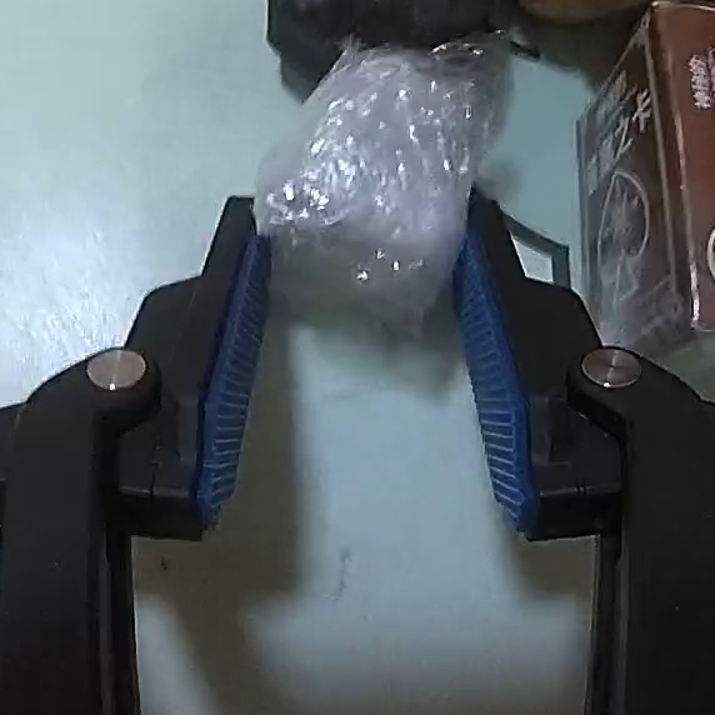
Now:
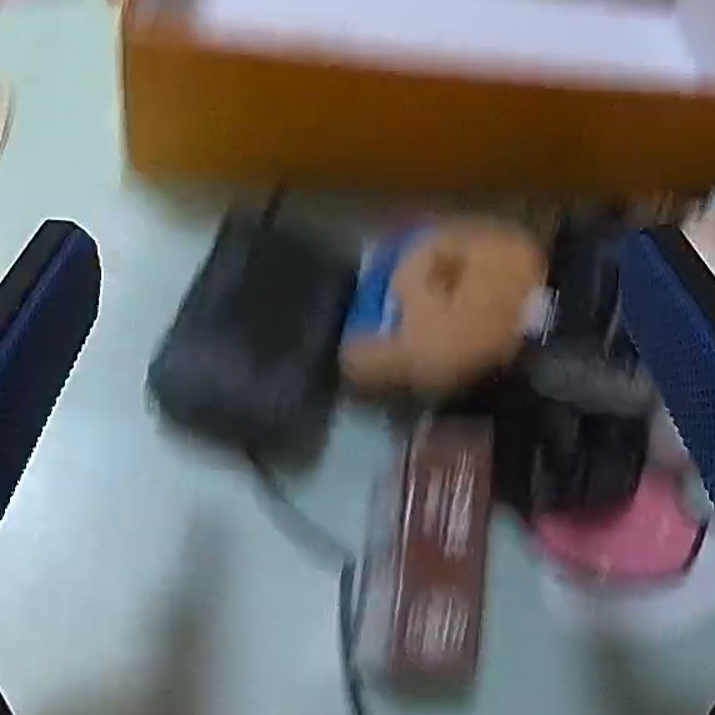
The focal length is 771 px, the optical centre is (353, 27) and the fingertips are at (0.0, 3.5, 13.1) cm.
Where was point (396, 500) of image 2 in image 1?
[622, 136]
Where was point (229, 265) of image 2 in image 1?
out of view
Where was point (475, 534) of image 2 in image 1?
out of view
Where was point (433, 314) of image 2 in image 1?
out of view
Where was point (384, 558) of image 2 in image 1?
[618, 214]
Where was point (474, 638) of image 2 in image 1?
out of view
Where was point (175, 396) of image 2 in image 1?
[314, 1]
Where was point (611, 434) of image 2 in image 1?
out of view
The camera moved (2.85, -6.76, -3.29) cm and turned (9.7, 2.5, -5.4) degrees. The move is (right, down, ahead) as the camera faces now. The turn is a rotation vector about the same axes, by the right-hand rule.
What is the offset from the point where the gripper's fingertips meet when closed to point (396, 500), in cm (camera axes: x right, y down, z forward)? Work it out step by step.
In image 1: (622, 136)
Lens distortion: too large to triangulate
Estimated depth ≈ 14.4 cm
Right of the camera ≈ 0.9 cm
Down from the camera ≈ 10.2 cm
From the fingertips = (right, down, depth) - fingertips = (0.9, 10.2, 14.4) - (0.0, 3.5, 13.1) = (0.9, 6.7, 1.3) cm
Is that point where the fingertips would close? no
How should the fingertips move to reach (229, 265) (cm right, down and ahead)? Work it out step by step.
In image 1: out of view, so can't triangulate
Estimated depth ≈ 18.7 cm
Right of the camera ≈ -3.1 cm
Down from the camera ≈ 6.0 cm
From the fingertips = (right, down, depth) - fingertips = (-3.1, 6.0, 18.7) - (0.0, 3.5, 13.1) = (-3.1, 2.5, 5.6) cm
Is that point where the fingertips would close? no
